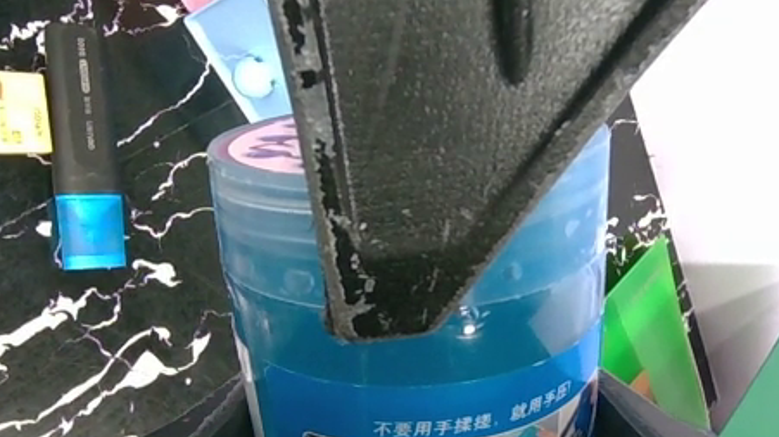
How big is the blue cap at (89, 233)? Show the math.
Actual span ≈ 3.2 cm
Opposite edges: (89, 194), (89, 268)
Span in the image = 268 - 194 = 74 px
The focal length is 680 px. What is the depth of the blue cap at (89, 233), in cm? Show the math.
Depth = focal length · actual span / span in the image = 680 · 3.2 / 74 = 29.4 cm
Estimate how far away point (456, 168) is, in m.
0.07
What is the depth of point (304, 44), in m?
0.07
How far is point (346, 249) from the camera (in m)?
0.08
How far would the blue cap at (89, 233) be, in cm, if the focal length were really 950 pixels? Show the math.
Depth = focal length · actual span / span in the image = 950 · 3.2 / 74 = 41.1 cm
